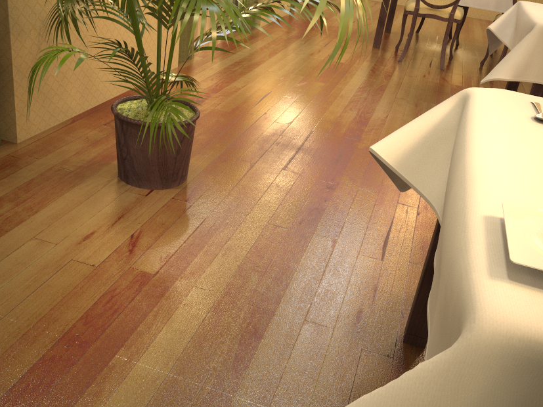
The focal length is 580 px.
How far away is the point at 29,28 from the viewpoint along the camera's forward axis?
2423 millimetres

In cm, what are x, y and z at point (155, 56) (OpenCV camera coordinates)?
(-72, -92, 361)

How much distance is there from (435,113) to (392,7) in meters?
5.14

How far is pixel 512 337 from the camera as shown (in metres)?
0.56

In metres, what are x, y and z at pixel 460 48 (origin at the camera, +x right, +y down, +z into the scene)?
(1.93, -1.58, 5.93)

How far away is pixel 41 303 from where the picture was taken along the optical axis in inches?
64.5

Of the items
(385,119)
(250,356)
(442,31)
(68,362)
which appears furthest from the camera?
(442,31)

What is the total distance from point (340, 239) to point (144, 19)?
121 cm

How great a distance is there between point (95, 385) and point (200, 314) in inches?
14.9

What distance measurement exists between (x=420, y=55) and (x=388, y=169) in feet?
13.7

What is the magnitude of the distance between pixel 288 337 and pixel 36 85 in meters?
1.69

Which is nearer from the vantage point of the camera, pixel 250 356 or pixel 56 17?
pixel 250 356

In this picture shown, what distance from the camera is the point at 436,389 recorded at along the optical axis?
1.87ft

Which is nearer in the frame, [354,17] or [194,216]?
[194,216]

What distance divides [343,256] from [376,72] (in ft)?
9.28

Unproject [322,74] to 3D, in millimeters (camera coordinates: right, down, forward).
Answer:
(380, -957, 4296)

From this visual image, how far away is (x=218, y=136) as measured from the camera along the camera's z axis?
9.61 ft

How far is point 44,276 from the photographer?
175cm

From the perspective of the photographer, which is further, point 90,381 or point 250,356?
point 250,356

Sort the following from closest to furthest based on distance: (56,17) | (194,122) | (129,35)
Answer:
(194,122), (56,17), (129,35)

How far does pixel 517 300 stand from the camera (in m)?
0.60

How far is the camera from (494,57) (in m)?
5.75

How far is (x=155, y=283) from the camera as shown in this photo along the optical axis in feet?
5.87
